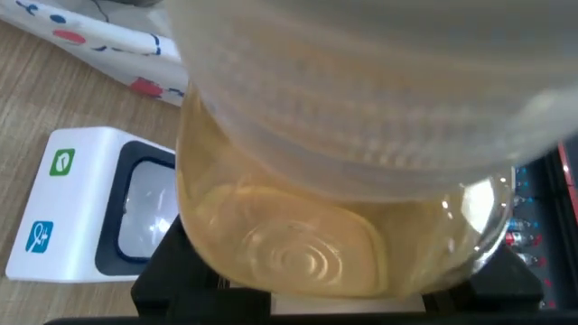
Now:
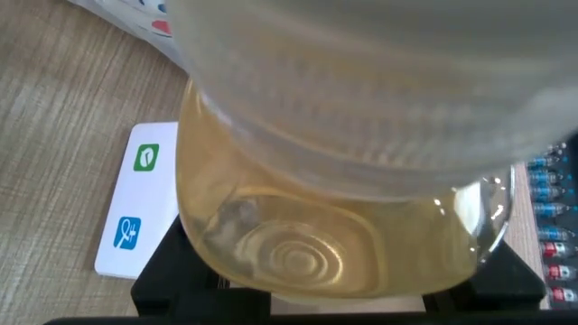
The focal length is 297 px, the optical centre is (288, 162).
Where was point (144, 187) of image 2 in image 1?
[58, 191]
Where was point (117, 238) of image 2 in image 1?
[30, 242]
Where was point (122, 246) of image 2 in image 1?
[34, 249]
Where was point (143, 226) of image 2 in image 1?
[55, 229]
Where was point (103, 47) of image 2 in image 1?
[14, 54]
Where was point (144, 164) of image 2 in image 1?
[59, 169]
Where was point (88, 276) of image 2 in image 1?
[1, 281]
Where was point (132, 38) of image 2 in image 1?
[49, 45]
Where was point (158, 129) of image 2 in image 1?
[77, 134]
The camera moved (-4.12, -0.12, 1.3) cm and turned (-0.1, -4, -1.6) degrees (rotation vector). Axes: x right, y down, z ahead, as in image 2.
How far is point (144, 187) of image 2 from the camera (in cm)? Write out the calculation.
In image 1: (58, 191)
Lens distortion: small
With the camera's turn undone = (58, 191) rotated by (0.1, 4, 1.6) degrees = (89, 183)
Disparity in x = 89 - 144 = -55 px
Pixels from centre = 89 - 288 = -199 px
Depth = (focal length · move right - pixels from centre · move ahead) / disparity = (297 · (-4.12) - (-199) · 1.3) / (-55) = (-1223.64 - (-258.7)) / (-55) = -964.94 / (-55) = 17.5 cm
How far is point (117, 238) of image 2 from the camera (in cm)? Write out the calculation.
In image 1: (30, 242)
Lens distortion: small
With the camera's turn undone = (30, 242) rotated by (0.1, 4, 1.6) degrees = (62, 230)
Disparity in x = 62 - 117 = -55 px
Pixels from centre = 62 - 288 = -226 px
Depth = (focal length · move right - pixels from centre · move ahead) / disparity = (297 · (-4.12) - (-226) · 1.3) / (-55) = (-1223.64 - (-293.8)) / (-55) = -929.84 / (-55) = 16.9 cm
